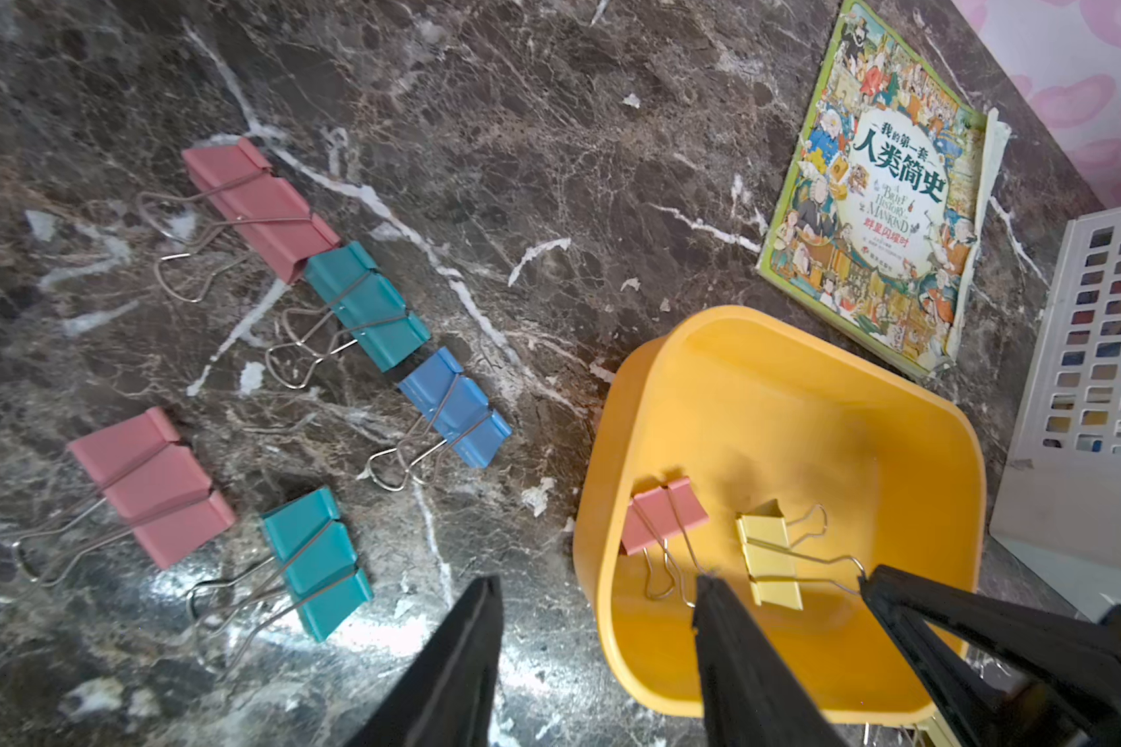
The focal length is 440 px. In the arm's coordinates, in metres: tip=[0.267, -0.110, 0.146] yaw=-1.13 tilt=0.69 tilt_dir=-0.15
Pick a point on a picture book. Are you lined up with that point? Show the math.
Picture book: at (870, 248)
Where the gripper would land if it went straight down: (482, 485)
Offset right in the image ≈ 0.273 m
Offset up in the image ≈ 0.139 m
Image right, in the arm's axes = (cos(yaw), sin(yaw)) = (cos(-1.13), sin(-1.13)) = (0.427, -0.904)
Image up, in the arm's axes = (-sin(yaw), cos(yaw)) = (0.904, 0.427)
Move = offset right × image right + offset up × image up = 0.273 × (0.427, -0.904) + 0.139 × (0.904, 0.427) = (0.242, -0.187) m
New position = tip + move = (0.267, -0.110) + (0.242, -0.187) = (0.509, -0.297) m
Distance to move = √(0.242² + (-0.187)²) = 0.306 m
Lined up (within 0.02 m)? 0.306 ≥ 0.02, so no
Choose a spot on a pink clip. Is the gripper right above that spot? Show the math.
Pink clip: at (654, 504)
Where the gripper would land if it went straight down: (482, 485)
Offset right in the image ≈ 0.088 m
Offset up in the image ≈ -0.014 m
Image right, in the arm's axes = (cos(yaw), sin(yaw)) = (cos(-1.13), sin(-1.13)) = (0.427, -0.904)
Image up, in the arm's axes = (-sin(yaw), cos(yaw)) = (0.904, 0.427)
Move = offset right × image right + offset up × image up = 0.088 × (0.427, -0.904) + (-0.014) × (0.904, 0.427) = (0.025, -0.086) m
New position = tip + move = (0.267, -0.110) + (0.025, -0.086) = (0.292, -0.196) m
Distance to move = √(0.025² + (-0.086)²) = 0.090 m
Lined up (within 0.02 m)? 0.090 ≥ 0.02, so no
